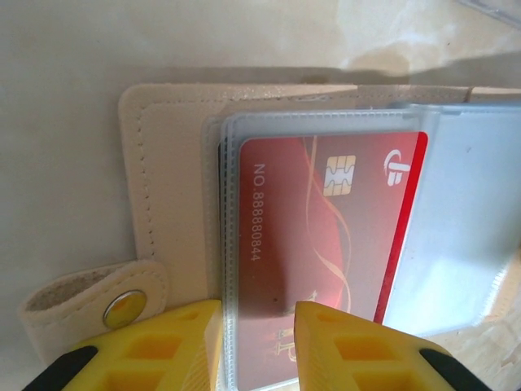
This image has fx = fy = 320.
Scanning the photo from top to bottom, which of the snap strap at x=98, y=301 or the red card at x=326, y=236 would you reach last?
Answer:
the snap strap
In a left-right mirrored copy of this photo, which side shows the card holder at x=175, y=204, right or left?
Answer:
right
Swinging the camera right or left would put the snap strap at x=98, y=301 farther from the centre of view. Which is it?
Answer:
right
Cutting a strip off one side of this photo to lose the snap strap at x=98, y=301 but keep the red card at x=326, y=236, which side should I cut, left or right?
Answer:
left
